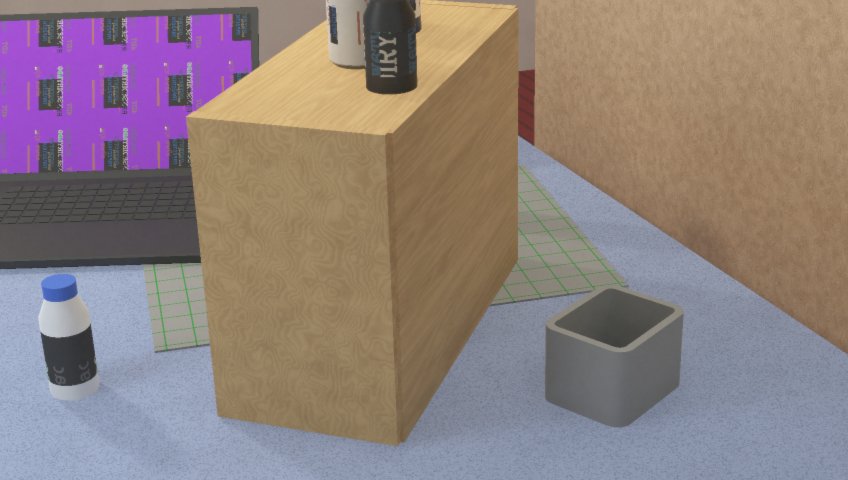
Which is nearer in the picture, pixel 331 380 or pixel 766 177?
pixel 331 380

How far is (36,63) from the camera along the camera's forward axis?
1693mm

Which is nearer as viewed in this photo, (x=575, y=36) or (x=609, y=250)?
(x=609, y=250)

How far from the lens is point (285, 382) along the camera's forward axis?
1152mm

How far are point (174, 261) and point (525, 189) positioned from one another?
17.13 inches

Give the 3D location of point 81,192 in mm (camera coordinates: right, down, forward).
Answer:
(-413, -57, 1637)

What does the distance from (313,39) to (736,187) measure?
67.4 cm

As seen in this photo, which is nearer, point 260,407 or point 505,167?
point 260,407

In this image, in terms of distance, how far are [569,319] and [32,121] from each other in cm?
81.2

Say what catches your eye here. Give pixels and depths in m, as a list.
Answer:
- laptop (109,130): 1.684 m

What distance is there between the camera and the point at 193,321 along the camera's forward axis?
135.4cm

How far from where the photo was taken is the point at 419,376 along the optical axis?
1.166m

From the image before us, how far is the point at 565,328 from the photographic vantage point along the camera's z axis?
1.199m

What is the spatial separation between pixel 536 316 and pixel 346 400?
0.922ft

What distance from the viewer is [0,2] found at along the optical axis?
157.01 inches

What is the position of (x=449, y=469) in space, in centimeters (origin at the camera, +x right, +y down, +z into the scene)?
(2.1, 18.8, 111.2)

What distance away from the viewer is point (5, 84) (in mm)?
1690

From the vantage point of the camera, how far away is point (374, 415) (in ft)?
3.725
